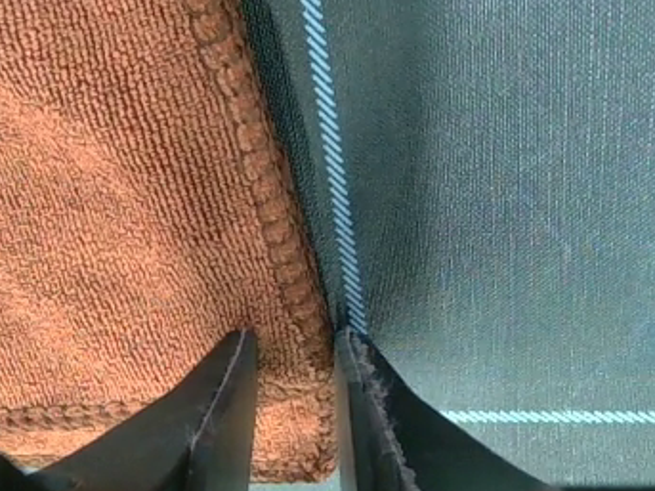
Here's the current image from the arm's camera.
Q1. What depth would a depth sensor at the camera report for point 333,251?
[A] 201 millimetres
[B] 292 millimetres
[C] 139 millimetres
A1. [C]

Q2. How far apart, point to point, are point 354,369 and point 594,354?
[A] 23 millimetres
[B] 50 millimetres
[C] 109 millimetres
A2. [B]

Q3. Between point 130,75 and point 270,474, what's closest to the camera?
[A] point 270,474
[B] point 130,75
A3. [B]

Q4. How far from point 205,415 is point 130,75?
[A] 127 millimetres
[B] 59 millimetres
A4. [B]

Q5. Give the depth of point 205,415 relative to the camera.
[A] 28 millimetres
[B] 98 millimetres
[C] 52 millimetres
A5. [B]

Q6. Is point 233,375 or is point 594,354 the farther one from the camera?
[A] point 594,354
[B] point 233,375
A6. [A]

